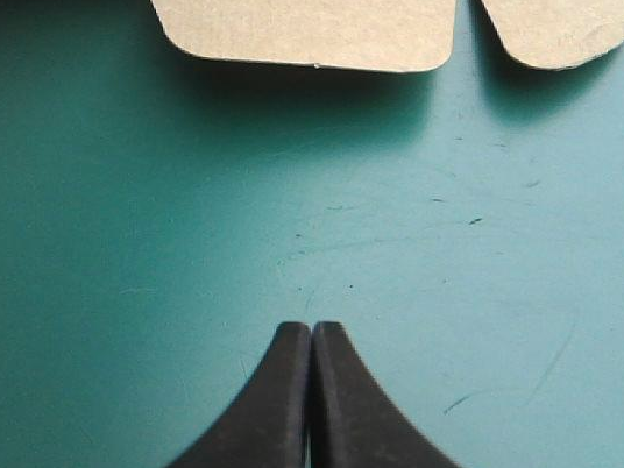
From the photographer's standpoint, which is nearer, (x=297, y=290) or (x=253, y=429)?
(x=253, y=429)

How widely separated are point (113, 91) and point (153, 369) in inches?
5.51

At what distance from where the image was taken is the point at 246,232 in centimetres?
26.1

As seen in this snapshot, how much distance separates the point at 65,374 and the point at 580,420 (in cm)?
20.8

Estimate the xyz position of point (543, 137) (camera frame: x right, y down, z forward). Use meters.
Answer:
(0.109, -0.045, 0.272)

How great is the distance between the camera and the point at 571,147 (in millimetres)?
270

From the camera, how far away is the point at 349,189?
0.27 m

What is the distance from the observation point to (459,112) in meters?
0.28

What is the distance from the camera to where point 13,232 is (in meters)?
0.26

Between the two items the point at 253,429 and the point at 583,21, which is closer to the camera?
the point at 253,429

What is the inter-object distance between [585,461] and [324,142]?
17.1cm

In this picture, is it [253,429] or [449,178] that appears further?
[449,178]

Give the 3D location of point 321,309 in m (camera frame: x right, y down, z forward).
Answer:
(0.004, 0.032, 0.249)

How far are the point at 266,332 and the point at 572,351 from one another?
12.6 centimetres

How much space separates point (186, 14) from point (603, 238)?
20.6cm

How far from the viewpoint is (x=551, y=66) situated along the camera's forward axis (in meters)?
0.27

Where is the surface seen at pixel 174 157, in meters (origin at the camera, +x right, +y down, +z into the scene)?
(-0.066, -0.037, 0.274)

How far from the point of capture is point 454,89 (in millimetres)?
282

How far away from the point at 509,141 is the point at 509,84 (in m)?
0.03

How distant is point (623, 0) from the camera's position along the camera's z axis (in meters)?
0.29

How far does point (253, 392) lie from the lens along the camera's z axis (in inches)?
3.54
